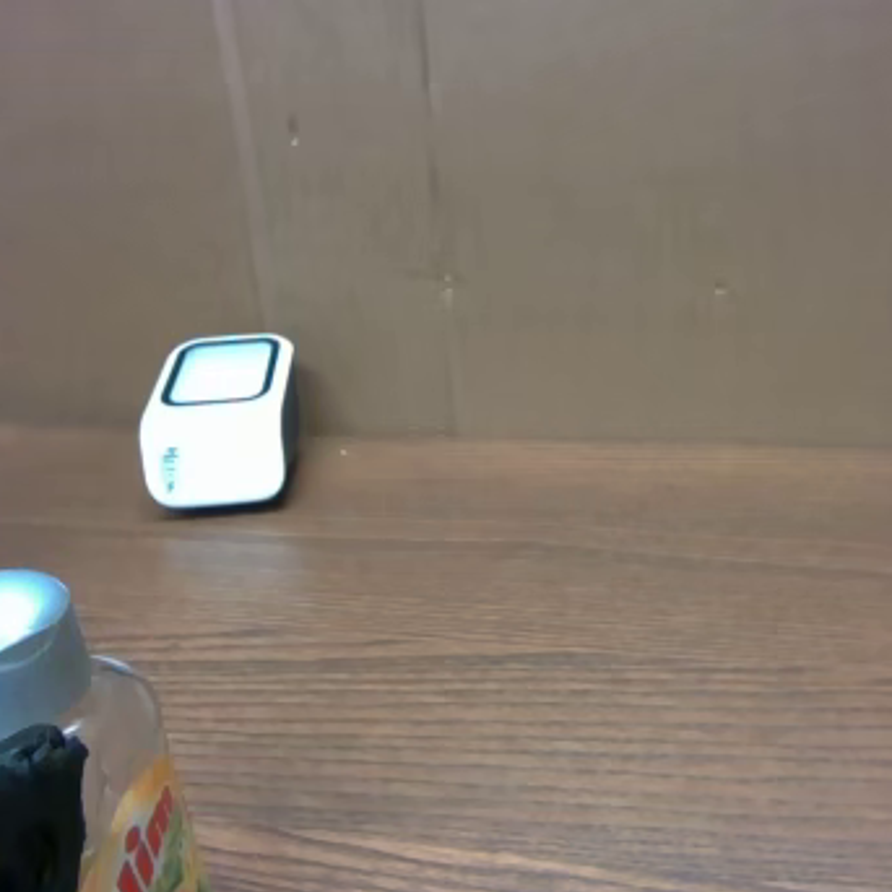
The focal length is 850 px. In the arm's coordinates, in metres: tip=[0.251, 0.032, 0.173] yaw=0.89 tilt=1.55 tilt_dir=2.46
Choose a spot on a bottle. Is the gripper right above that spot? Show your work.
Bottle: pixel (3, 672)
Going straight down, the gripper lands: below the image
Offset right in the image: about -0.105 m
Offset up in the image: about 0.061 m
Image right, in the arm's axes = (cos(yaw), sin(yaw)) = (cos(0.89), sin(0.89)) = (0.629, 0.777)
Image up, in the arm's axes = (-sin(yaw), cos(yaw)) = (-0.777, 0.629)
Move = offset right * image right + offset up * image up = -0.105 * (0.629, 0.777) + 0.061 * (-0.777, 0.629) = (-0.113, -0.043) m
New position = tip + move = (0.251, 0.032) + (-0.113, -0.043) = (0.138, -0.011) m
Length of the move = sqrt((-0.113)^2 + (-0.043)^2) = 0.121 m
Lined up (within 0.02 m)? 0.121 >= 0.02, so no
